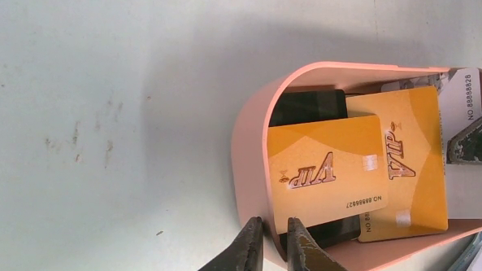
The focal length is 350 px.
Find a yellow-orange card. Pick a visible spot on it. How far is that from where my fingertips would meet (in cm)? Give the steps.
Where the fingertips would meet: at (274, 225), depth ≈ 14.9 cm
Yellow-orange card: at (327, 170), depth ≈ 18.6 cm
Forward = object depth - fingertip depth = 18.6 - 14.9 = 3.7 cm
Right of the fingertips ≈ 2.8 cm
Down from the fingertips ≈ -2.5 cm
Distance = sqrt(forward^2 + right^2 + down^2) = sqrt(3.7^2 + 2.8^2 + (-2.5)^2) = 5.3 cm
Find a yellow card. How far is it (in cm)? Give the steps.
Pixel: (414, 215)
Edge pixels: (391, 92), (404, 237)
Apparent size = sqrt((404 - 391)^2 + (237 - 92)^2) = 146 px
True size ≈ 8.4 cm
Distance = focal length * true size / apparent size = 350 * 8.4 / 146 = 20.1 cm
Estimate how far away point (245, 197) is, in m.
0.159
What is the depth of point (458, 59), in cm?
27.3
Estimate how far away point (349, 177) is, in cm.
19.1
